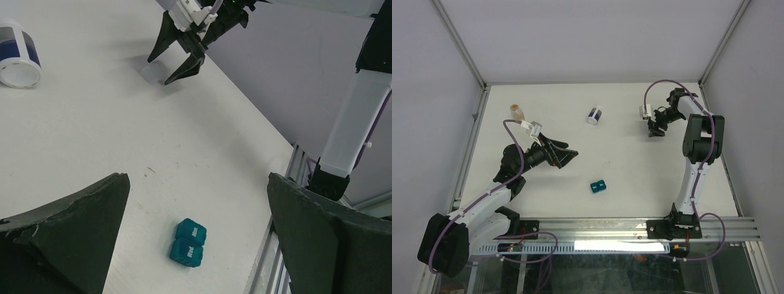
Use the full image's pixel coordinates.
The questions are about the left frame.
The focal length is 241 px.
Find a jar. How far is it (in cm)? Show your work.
Position in the image: (17, 55)
Edge pixels: (21, 27), (21, 88)
Apparent size = 88 - 27 = 61 px
True size ≈ 8.2 cm
Distance from the camera = focal length * true size / apparent size = 241 * 8.2 / 61 = 32.4 cm
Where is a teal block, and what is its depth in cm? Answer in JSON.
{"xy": [189, 242], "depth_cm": 32.4}
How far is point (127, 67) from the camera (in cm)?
48.9
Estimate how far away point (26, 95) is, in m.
0.327
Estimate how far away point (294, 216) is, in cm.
10.5
